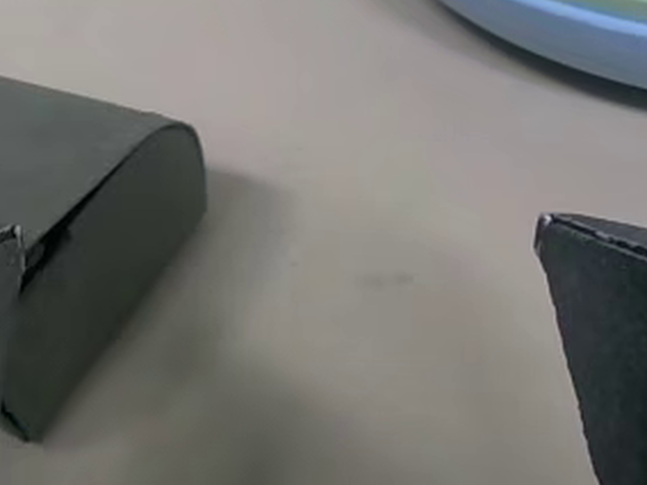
closest to lens, the spot at pixel <53, 176> or the spot at pixel <349, 231> = The spot at pixel <53, 176>
the spot at pixel <19, 39> depth (from camera) = 208 mm
camera-to-spot at pixel <383, 203> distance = 167 mm
the spot at pixel <440, 269> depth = 156 mm
distance between the spot at pixel <19, 39> and the spot at pixel <130, 237> = 92 mm
the spot at pixel <130, 237> distance from lens = 142 mm
the spot at pixel <144, 269> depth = 149 mm
